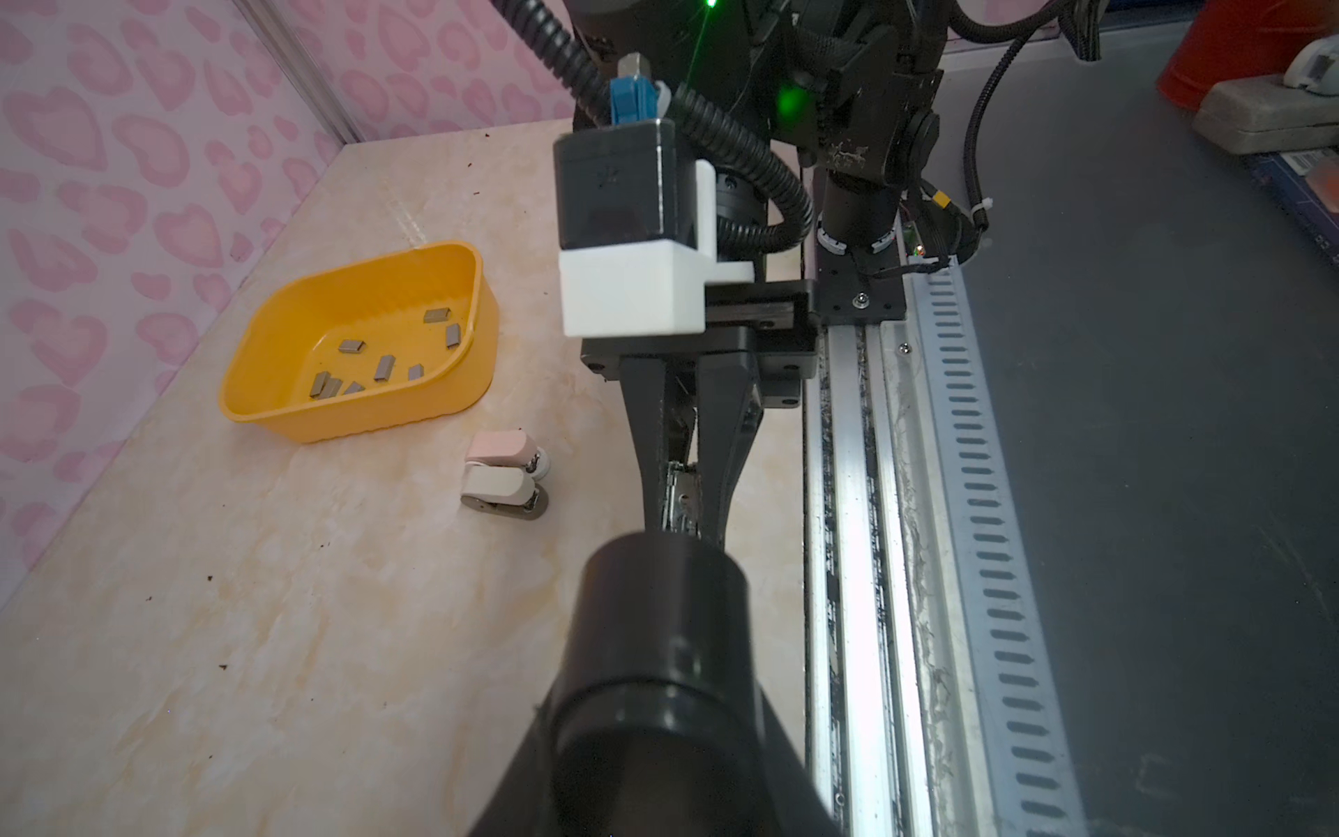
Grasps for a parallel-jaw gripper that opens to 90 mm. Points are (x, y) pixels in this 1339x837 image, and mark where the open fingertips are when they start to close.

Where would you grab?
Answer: [[459, 479], [558, 477]]

